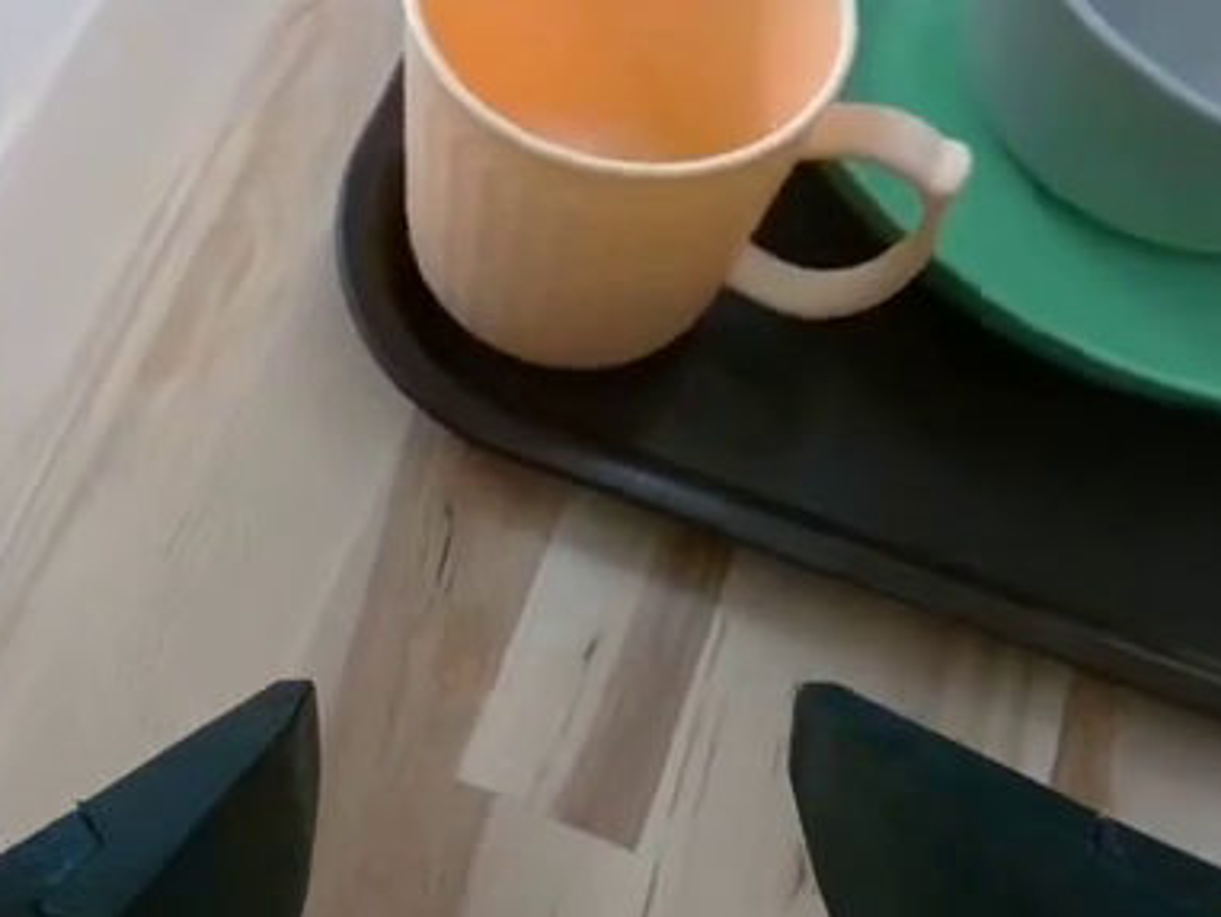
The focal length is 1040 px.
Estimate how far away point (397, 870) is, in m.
0.23
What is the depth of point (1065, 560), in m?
0.26
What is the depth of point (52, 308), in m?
0.27
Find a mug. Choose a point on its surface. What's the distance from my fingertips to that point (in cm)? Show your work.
Where the fingertips would meet: at (574, 738), depth ≈ 11.0 cm
Mug: at (621, 107), depth ≈ 26.3 cm
Ahead = object depth - fingertip depth = 26.3 - 11.0 = 15.3 cm
Right of the fingertips ≈ 2.6 cm
Down from the fingertips ≈ -13.4 cm
Straight-line distance = sqrt(ahead^2 + right^2 + down^2) = sqrt(15.3^2 + 2.6^2 + (-13.4)^2) = 20.5 cm
